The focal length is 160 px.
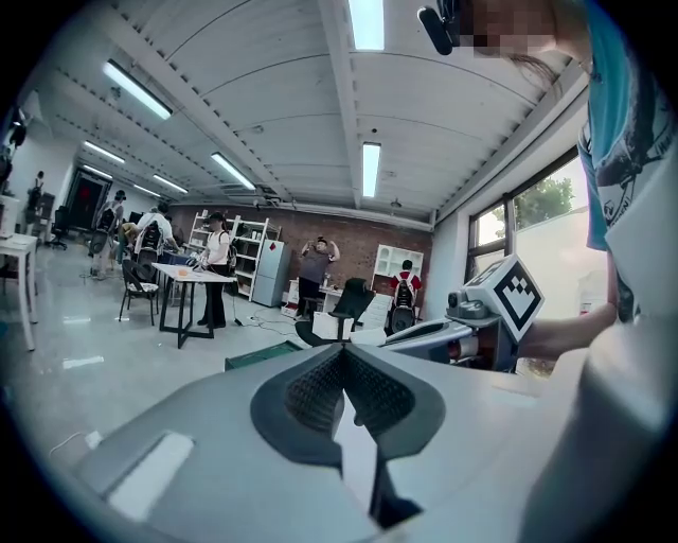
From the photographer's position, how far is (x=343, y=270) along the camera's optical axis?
12.066ft

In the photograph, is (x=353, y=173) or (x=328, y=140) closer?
(x=328, y=140)

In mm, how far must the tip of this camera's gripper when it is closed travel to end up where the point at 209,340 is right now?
2136

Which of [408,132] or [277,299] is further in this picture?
[277,299]

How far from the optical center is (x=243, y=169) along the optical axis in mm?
2740

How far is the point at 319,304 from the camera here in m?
3.317

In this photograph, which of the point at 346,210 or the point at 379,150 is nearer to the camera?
the point at 379,150

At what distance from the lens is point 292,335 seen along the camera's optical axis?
2226mm

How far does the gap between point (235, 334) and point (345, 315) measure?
150.4 centimetres

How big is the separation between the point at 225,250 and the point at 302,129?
194.0 centimetres

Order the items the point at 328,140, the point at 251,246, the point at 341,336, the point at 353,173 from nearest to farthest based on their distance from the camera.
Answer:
the point at 341,336
the point at 328,140
the point at 353,173
the point at 251,246

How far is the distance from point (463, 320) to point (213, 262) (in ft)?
7.667

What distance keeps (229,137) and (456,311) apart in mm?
3301

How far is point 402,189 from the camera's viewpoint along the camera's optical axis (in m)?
2.752

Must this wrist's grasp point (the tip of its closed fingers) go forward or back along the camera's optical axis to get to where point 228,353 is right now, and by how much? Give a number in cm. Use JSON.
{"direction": "forward", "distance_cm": 125.3}

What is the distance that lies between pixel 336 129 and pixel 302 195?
230.6 centimetres

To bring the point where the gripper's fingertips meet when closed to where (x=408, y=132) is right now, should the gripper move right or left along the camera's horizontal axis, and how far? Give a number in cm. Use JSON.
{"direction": "right", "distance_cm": 80.0}

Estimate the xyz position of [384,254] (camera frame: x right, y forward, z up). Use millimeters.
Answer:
(950, 3503, 330)

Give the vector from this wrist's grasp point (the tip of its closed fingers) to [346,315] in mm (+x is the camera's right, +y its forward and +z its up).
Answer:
(43, 1343, -381)

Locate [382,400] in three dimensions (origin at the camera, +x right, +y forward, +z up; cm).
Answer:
(2.1, 6.7, -6.7)

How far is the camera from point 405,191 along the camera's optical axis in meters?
2.787

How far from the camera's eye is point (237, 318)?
2.245 metres

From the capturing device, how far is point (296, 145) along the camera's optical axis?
2113 mm

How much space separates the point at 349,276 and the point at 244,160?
3.165 meters

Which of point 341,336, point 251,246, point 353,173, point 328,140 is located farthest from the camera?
point 251,246

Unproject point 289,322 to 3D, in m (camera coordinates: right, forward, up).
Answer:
(-0.915, 2.687, -0.960)

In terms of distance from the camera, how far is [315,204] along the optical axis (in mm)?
4000
